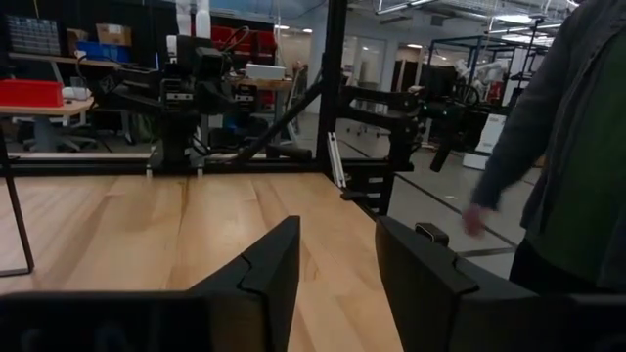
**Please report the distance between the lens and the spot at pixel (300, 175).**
The distance between the lens and the spot at pixel (300, 175) is 81.4 centimeters.

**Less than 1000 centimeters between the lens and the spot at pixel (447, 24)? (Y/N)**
Y

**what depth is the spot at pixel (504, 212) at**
The distance between the lens and the spot at pixel (504, 212) is 313.5 centimeters.

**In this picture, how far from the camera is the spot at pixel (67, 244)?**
From the viewpoint of this photo, the spot at pixel (67, 244) is 42.7 centimeters away.

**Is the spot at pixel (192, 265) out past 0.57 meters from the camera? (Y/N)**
N

